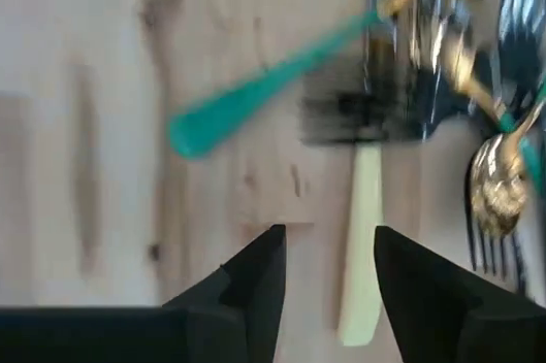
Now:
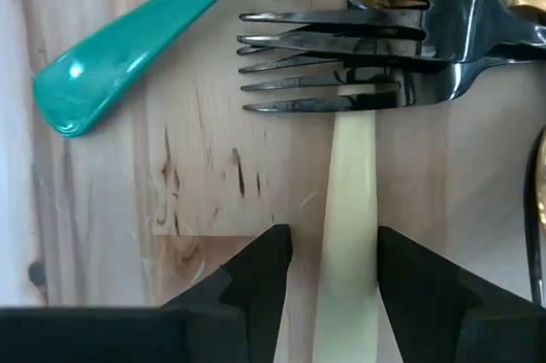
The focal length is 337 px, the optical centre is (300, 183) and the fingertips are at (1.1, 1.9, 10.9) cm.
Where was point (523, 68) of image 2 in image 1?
[463, 124]
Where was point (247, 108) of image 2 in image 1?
[301, 139]
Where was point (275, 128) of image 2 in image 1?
[319, 152]
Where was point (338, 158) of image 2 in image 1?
[358, 174]
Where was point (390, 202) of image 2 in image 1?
[387, 200]
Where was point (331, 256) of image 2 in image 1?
[354, 238]
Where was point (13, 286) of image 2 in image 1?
[138, 261]
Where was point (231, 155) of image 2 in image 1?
[291, 169]
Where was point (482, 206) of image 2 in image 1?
[440, 202]
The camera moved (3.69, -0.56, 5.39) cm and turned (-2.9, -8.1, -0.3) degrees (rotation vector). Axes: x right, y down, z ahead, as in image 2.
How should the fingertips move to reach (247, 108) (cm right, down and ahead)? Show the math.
Same point in image 1: (301, 139)
Lens distortion: small
Without the rotation = (301, 139) rotated by (2.9, 8.1, 0.3) degrees = (349, 121)
Parallax in x = 349 - 247 = 102 px
Pixels from centre = 349 - 300 = 49 px
Depth = (focal length * move right - pixels from centre * move ahead) / parallax = (337 * 3.69 - 49 * 5.39) / 102 = (1243.53 - 264.11) / 102 = 979.42 / 102 = 9.6 cm
Right of the camera = (x - centre x) * depth / focal length = (247 - 300) * 9.6 / 337 = -1.5 cm
Down from the camera = (y - centre y) * depth / focal length = (108 - 183) * 9.6 / 337 = -2.1 cm
Offset = (right, down, depth) - fingertips = (-1.5, -2.1, 9.6) - (1.1, 1.9, 10.9) = (-2.6, -4.0, -1.3) cm
Would closing now pinch that exact spot? no
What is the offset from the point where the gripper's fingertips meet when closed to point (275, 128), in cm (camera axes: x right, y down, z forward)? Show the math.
Same point in image 1: (319, 152)
Lens distortion: small
Without the rotation = (319, 152) rotated by (2.9, 8.1, 0.3) degrees = (368, 134)
Parallax in x = 368 - 275 = 93 px
Pixels from centre = 368 - 300 = 68 px
Depth = (focal length * move right - pixels from centre * move ahead) / parallax = (337 * 3.69 - 68 * 5.39) / 93 = (1243.53 - 366.52) / 93 = 877.01 / 93 = 9.4 cm
Right of the camera = (x - centre x) * depth / focal length = (275 - 300) * 9.4 / 337 = -0.7 cm
Down from the camera = (y - centre y) * depth / focal length = (128 - 183) * 9.4 / 337 = -1.5 cm
Offset = (right, down, depth) - fingertips = (-0.7, -1.5, 9.4) - (1.1, 1.9, 10.9) = (-1.8, -3.4, -1.5) cm
Would closing now pinch that exact spot? no
